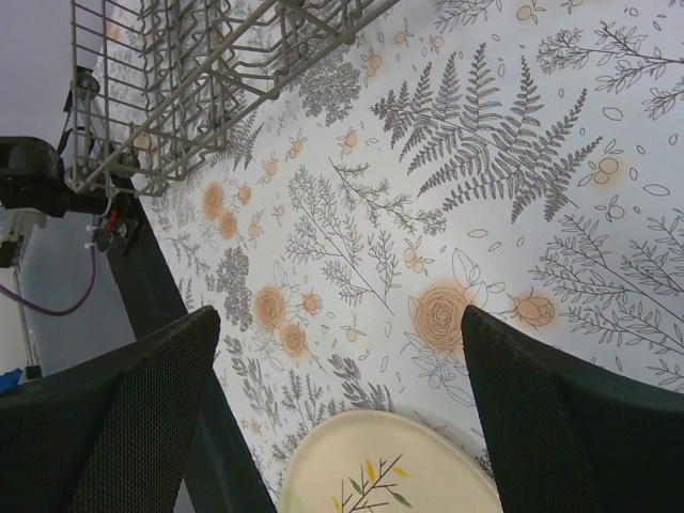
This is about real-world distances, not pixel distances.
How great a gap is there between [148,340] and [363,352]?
0.21m

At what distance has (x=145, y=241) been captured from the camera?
0.55m

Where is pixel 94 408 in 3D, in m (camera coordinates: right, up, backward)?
(-0.045, -0.027, -0.075)

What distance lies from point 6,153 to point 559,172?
23.42 inches

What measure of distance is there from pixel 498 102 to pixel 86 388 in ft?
0.83

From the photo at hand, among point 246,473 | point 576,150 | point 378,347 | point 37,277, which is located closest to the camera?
point 576,150

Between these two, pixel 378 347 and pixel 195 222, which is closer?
pixel 378 347

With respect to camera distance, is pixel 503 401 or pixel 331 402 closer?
pixel 503 401

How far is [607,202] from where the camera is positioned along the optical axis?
0.21 meters

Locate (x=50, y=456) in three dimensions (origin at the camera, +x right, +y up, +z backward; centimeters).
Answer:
(-4.5, -3.0, -6.4)

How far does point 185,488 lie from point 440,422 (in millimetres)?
335

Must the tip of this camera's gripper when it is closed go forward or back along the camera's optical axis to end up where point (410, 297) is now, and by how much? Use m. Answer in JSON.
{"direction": "forward", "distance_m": 0.135}

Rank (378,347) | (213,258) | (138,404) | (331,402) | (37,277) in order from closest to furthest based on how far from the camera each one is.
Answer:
(138,404) → (378,347) → (331,402) → (213,258) → (37,277)

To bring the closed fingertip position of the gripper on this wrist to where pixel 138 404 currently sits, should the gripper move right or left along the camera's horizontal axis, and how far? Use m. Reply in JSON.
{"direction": "left", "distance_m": 0.043}

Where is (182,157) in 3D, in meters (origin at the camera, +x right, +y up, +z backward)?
(-0.183, 0.118, -0.478)

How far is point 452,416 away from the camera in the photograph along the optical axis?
0.854 ft

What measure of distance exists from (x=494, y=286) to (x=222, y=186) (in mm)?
301

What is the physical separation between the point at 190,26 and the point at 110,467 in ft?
1.78

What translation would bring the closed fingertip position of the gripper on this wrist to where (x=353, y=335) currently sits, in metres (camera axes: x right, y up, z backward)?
(0.009, -0.036, -0.166)

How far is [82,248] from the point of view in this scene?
2.303 ft

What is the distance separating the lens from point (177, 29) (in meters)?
0.51

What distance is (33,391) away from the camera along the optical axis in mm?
75

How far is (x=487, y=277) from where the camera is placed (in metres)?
0.25

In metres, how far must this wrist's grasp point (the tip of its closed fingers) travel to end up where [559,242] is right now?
0.14

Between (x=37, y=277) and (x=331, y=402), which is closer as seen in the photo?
(x=331, y=402)

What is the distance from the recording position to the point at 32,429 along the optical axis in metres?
0.06

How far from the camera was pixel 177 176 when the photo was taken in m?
0.49
